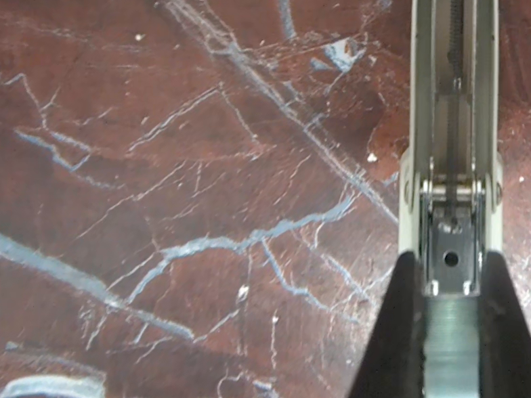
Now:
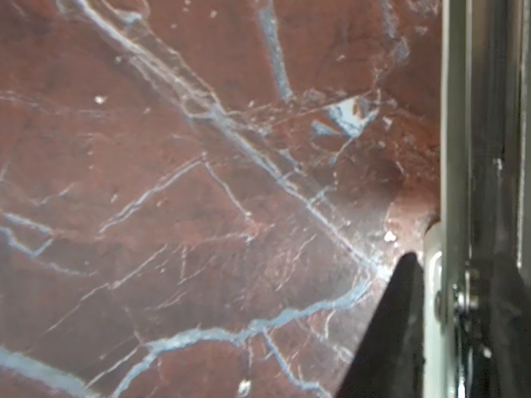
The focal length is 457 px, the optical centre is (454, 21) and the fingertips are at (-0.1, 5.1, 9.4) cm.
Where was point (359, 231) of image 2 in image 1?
[346, 152]
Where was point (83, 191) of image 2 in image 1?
[119, 114]
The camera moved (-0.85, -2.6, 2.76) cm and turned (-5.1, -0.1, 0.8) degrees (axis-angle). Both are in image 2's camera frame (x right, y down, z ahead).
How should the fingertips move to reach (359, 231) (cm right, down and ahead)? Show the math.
In image 1: (346, 152)
Lens distortion: small
With the camera's turn undone = (346, 152) rotated by (5.1, 0.1, -0.8) degrees = (351, 110)
Disparity in y = 110 − 231 = -121 px
Pixels from centre = 110 − 21 = 89 px
Depth = (focal length × move down − pixels from centre × move ahead) ÷ disparity = (457 × (-2.6) − 89 × 2.76) ÷ (-121) = (-1188.2 − 245.64) ÷ (-121) = -1433.84 ÷ (-121) = 11.8 cm
Right of the camera ≈ -2.5 cm
Down from the camera ≈ 5.1 cm
From the fingertips = (right, down, depth) − fingertips = (-2.5, 5.1, 11.8) − (-0.1, 5.1, 9.4) = (-2.4, 0.0, 2.4) cm
If I closed now, would that point be between the fingertips? no
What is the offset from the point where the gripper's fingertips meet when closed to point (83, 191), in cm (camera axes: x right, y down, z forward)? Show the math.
In image 1: (119, 114)
Lens distortion: small
With the camera's turn undone = (119, 114) rotated by (5.1, 0.1, -0.8) degrees = (126, 77)
Disparity in y = 77 − 191 = -114 px
Pixels from centre = 77 − 21 = 56 px
Depth = (focal length × move down − pixels from centre × move ahead) ÷ disparity = (457 × (-2.6) − 56 × 2.76) ÷ (-114) = (-1188.2 − 154.56) ÷ (-114) = -1342.76 ÷ (-114) = 11.8 cm
Right of the camera ≈ -9.6 cm
Down from the camera ≈ 4.1 cm
From the fingertips = (right, down, depth) − fingertips = (-9.6, 4.1, 11.8) − (-0.1, 5.1, 9.4) = (-9.5, -1.0, 2.4) cm
If I closed now, would that point be between the fingertips? no
